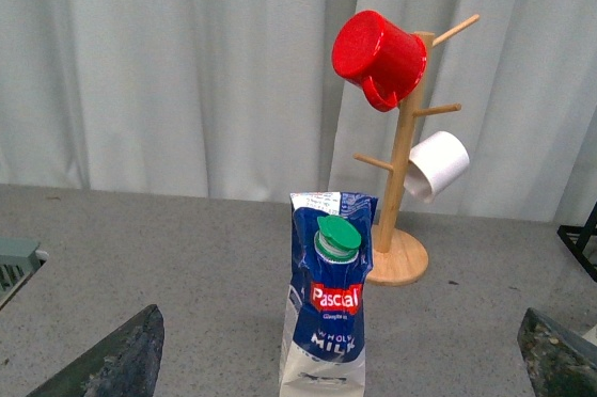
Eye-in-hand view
[INFO] the red mug left-right relation to gripper: right
[INFO] axial distance tip to the red mug (centimeters): 35
[INFO] the milk range from camera (centimeters): 29
[INFO] the red mug up/down from approach axis (gripper frame) (centimeters): 2 up
